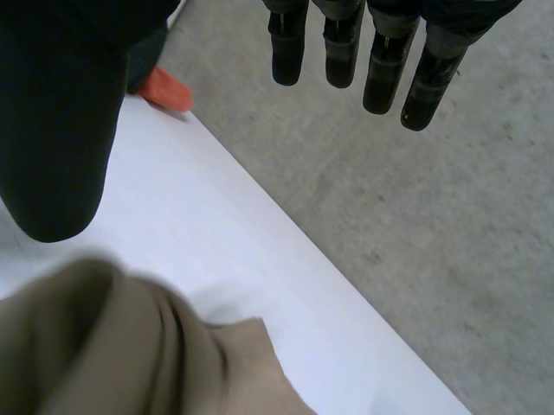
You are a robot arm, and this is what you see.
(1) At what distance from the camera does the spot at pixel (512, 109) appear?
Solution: about 57.3 centimetres
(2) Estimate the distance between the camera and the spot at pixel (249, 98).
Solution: about 80.8 centimetres
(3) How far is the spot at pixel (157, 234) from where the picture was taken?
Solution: about 40.2 centimetres
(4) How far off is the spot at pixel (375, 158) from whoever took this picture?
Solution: about 67.9 centimetres
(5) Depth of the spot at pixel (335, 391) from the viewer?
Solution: about 39.6 centimetres
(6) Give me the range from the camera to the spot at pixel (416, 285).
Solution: about 64.8 centimetres
